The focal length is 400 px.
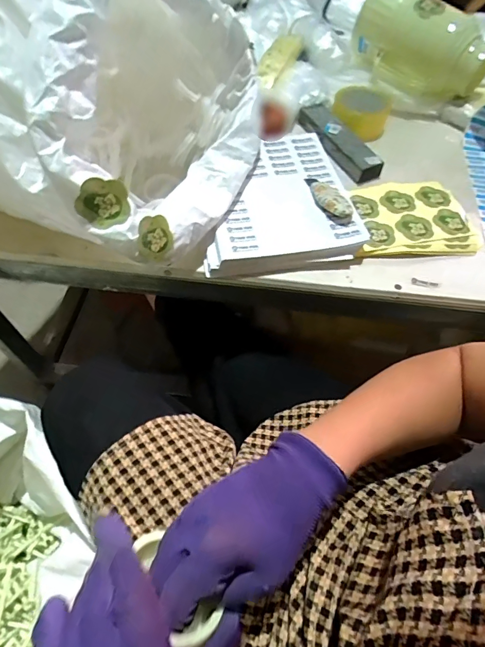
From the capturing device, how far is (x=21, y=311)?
1182mm

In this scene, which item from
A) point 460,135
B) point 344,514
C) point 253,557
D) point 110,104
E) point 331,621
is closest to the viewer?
point 253,557

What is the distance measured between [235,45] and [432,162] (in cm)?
39.7

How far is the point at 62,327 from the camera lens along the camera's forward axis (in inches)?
40.31

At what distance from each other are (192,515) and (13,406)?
1.618 feet

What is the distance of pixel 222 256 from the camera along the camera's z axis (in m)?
0.532

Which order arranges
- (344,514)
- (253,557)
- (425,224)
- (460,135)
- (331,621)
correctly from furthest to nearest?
(460,135), (425,224), (344,514), (331,621), (253,557)

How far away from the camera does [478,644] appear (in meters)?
0.193

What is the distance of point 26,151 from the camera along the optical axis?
0.425m

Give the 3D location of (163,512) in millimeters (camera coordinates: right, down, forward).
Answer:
(-77, 183, 388)

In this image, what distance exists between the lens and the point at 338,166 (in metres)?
0.678

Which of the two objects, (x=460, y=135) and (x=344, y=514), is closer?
(x=344, y=514)

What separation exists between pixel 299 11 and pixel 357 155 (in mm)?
415

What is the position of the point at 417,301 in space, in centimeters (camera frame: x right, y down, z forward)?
(23.9, -3.0, 54.6)

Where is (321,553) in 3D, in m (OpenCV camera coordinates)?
(0.067, 0.194, 0.337)

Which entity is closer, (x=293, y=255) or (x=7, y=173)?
(x=7, y=173)

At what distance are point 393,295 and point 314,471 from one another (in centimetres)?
33.4

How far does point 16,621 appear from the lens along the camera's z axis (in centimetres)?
64.6

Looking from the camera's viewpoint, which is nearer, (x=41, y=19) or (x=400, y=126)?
(x=41, y=19)

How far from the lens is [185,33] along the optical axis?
52.8 cm

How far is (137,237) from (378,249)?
335 mm

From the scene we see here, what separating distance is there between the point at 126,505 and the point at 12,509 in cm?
56.5

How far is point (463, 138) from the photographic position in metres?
0.723
